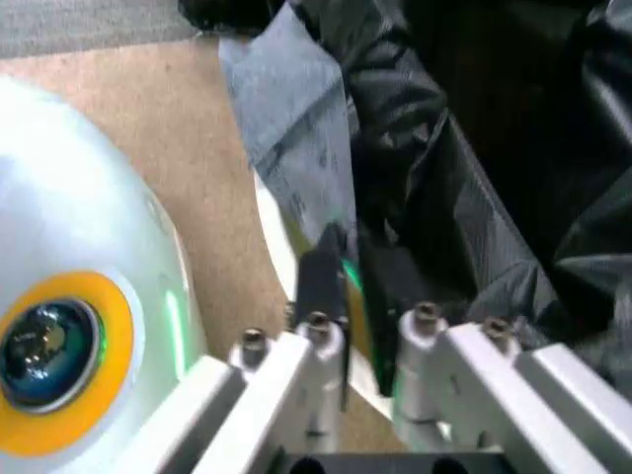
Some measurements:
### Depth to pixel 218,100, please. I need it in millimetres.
593 mm

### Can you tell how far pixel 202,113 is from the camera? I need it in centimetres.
57.8 cm

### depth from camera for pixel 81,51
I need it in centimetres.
64.7 cm

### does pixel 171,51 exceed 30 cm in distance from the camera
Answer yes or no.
yes

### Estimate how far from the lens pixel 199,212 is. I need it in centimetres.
49.5 cm

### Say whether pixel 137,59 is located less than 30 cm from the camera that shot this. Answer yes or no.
no

